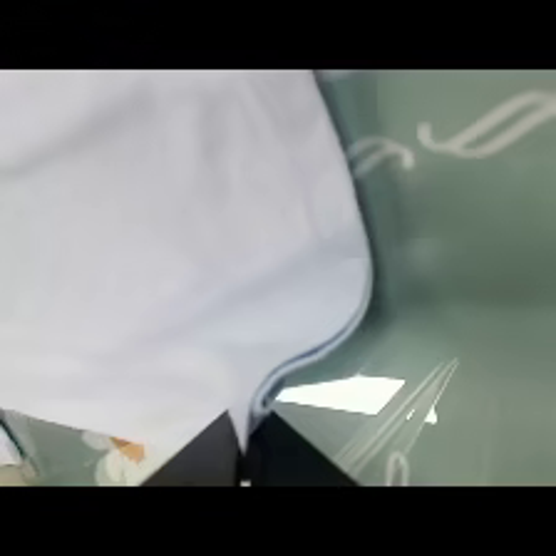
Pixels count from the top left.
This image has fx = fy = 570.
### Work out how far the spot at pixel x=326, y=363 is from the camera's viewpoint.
around 20.2cm

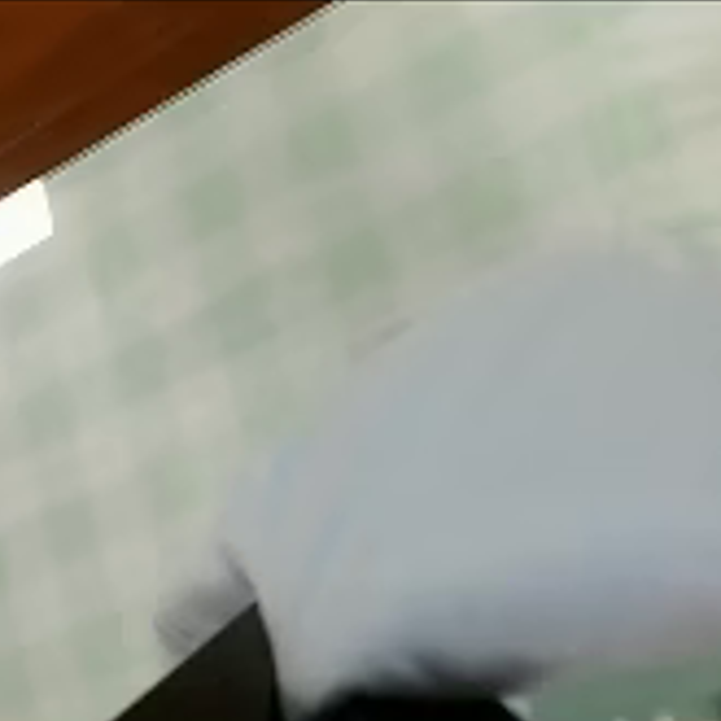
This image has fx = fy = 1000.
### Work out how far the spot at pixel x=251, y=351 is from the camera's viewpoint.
around 63.1cm

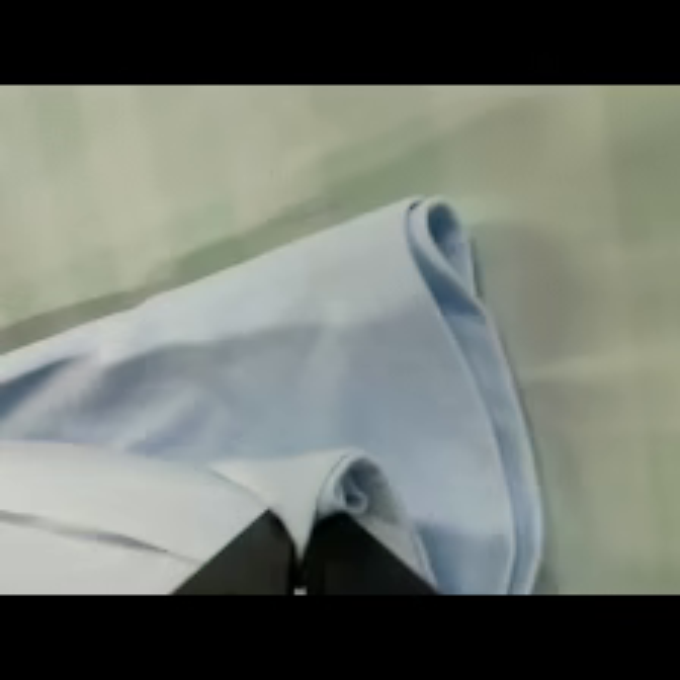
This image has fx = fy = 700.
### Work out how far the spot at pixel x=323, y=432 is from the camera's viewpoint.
around 21.4cm

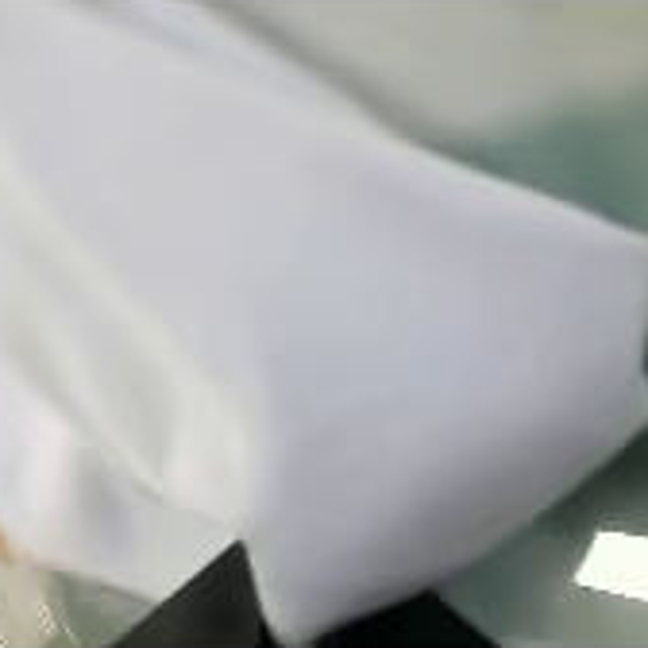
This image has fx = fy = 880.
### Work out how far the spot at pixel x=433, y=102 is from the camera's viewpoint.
around 14.0cm

